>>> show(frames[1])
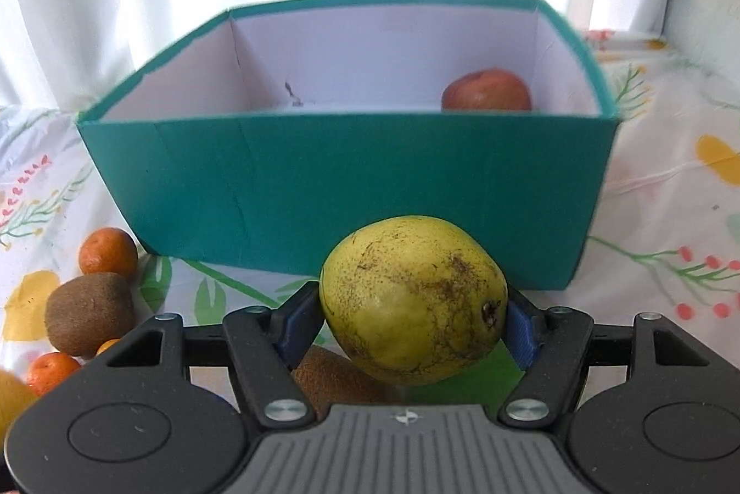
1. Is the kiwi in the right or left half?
left
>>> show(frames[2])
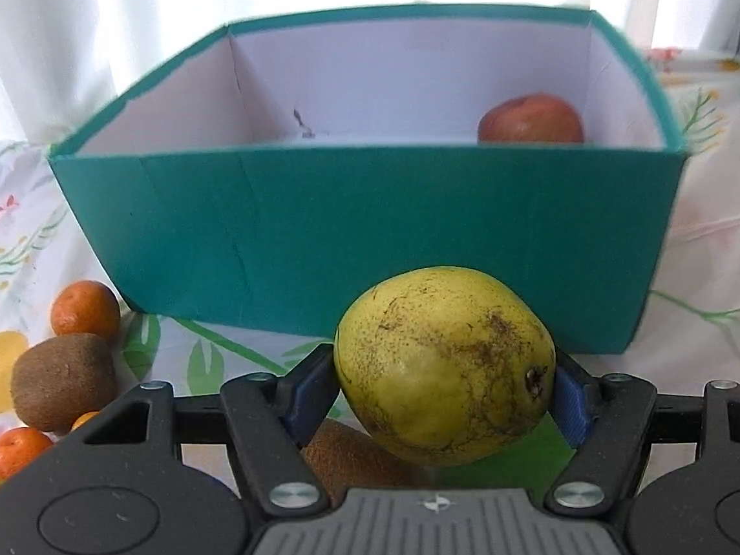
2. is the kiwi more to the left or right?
left
